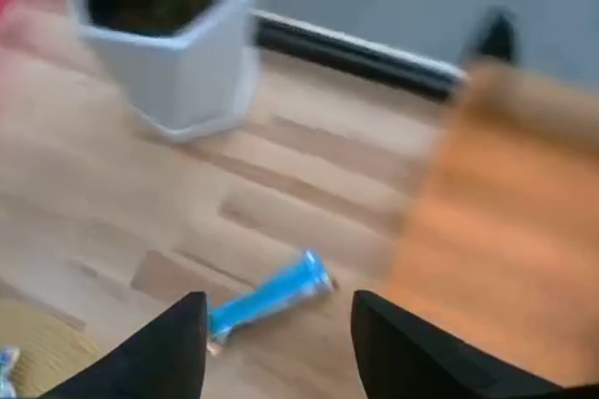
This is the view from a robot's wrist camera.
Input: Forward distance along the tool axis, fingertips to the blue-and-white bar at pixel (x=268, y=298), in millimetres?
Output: 203
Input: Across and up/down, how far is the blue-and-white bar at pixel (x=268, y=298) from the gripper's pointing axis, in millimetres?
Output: right 13, then down 112
